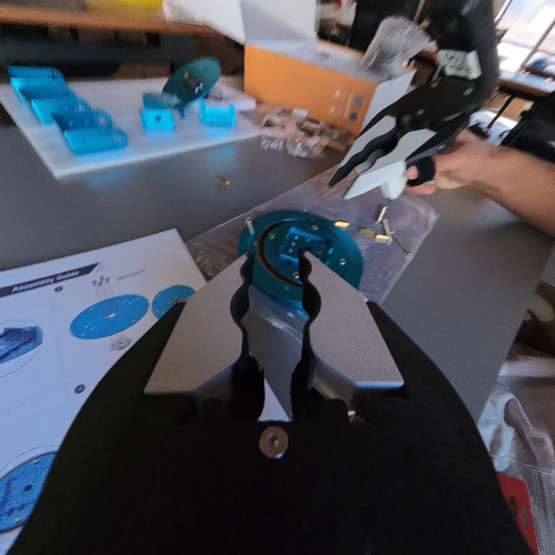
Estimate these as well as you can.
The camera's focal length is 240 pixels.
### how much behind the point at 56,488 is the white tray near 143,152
27.0cm

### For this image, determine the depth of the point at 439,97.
24.6cm

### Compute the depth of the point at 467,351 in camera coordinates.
20.8cm

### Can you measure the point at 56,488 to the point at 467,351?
26.5cm

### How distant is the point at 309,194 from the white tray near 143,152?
22.9cm

